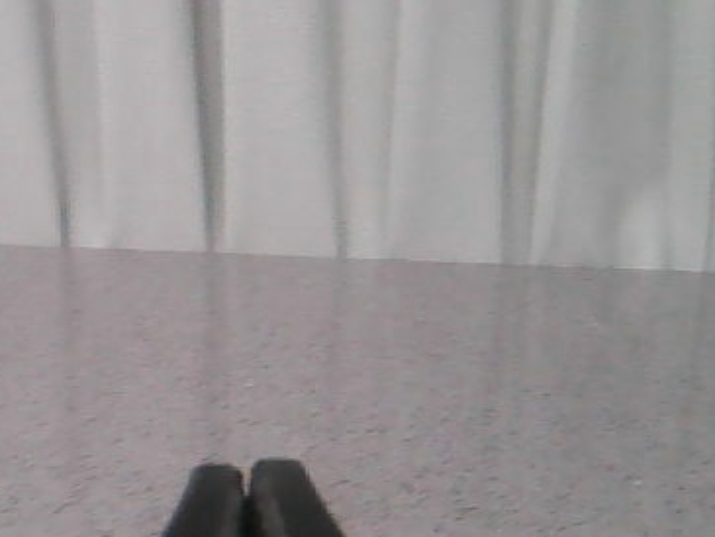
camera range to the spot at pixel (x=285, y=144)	0.819 m
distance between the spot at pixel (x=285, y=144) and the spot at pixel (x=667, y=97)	0.312 m
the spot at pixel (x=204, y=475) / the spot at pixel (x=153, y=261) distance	0.716 m
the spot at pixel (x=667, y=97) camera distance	0.828 m
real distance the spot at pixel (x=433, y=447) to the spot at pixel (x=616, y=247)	0.423 m
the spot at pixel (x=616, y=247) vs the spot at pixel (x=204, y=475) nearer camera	the spot at pixel (x=204, y=475)
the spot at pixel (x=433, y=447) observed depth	0.479 m
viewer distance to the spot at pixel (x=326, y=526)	0.099 m
